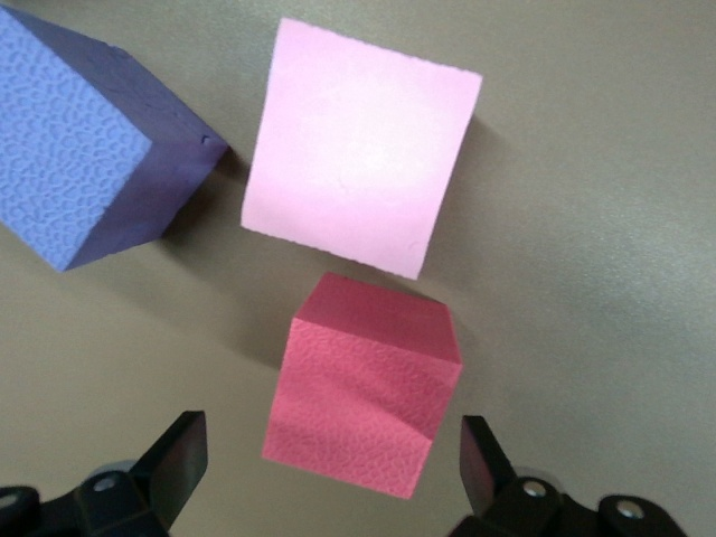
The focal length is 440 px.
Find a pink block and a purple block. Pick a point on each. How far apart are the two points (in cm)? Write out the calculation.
Pink block: at (364, 123), depth ≈ 12.7 cm
Purple block: at (105, 153), depth ≈ 13.5 cm
Gap in the image plane ≈ 8.1 cm
Depth gap = 13.5 − 12.7 = 0.8 cm
Straight-line distance = √(gap in the image plane² + depth gap²) = √(8.1² + 0.8²) = 8.1 cm
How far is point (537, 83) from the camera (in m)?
0.171
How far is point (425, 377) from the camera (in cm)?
14.8
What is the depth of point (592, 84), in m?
0.169
